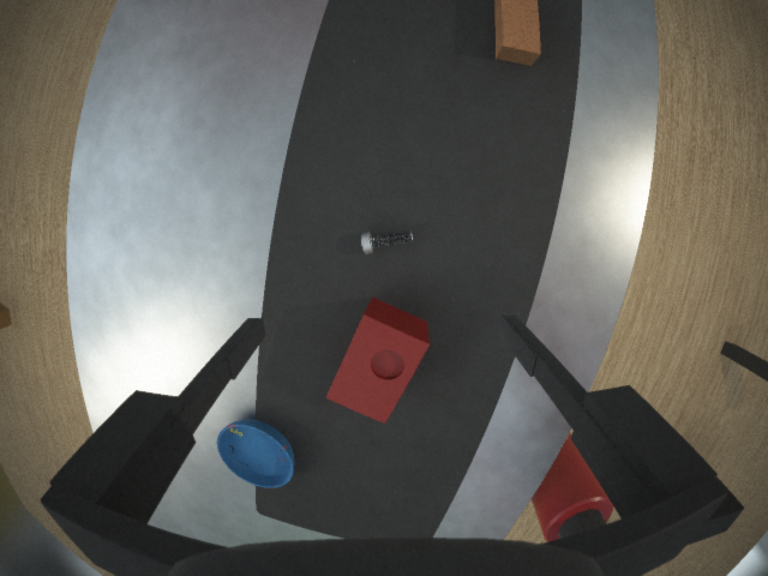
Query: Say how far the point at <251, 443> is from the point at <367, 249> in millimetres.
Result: 228
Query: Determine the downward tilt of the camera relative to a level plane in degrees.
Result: 76
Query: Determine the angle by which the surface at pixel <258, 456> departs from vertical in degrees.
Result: 90
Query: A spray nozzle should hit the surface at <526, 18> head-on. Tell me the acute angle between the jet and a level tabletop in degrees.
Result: 90
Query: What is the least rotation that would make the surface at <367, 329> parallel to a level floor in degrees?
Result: 0
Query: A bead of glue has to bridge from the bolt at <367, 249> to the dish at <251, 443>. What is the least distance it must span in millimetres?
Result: 185
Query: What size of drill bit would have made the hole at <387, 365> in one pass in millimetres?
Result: 22
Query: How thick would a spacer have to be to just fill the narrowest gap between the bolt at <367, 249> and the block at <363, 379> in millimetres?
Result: 33
